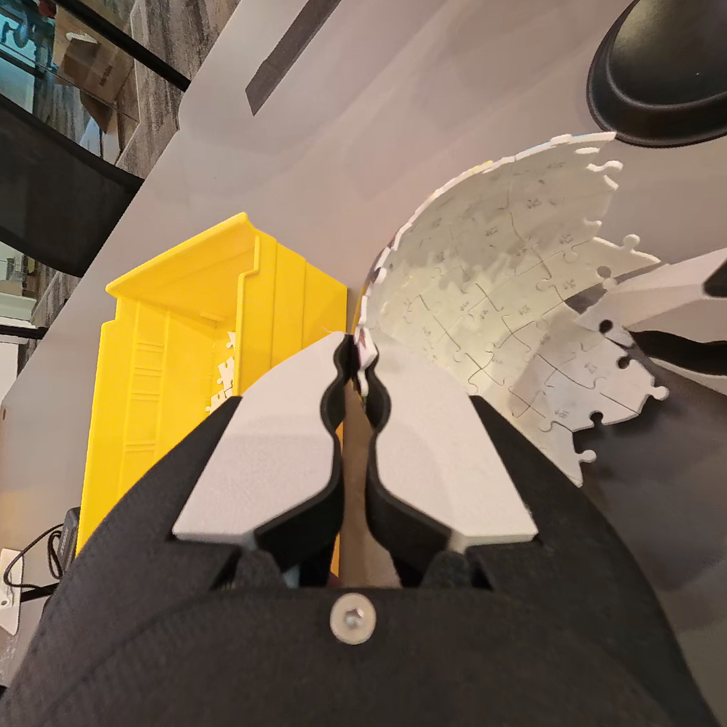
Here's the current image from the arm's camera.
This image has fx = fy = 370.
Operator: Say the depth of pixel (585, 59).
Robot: 19.9 cm
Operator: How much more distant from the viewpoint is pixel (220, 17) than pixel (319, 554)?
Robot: 175.9 cm
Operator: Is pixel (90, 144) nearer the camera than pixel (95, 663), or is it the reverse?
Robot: Pixel (95, 663)
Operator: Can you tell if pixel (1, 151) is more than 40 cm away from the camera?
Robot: Yes
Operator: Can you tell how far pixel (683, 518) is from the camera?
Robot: 15.5 cm
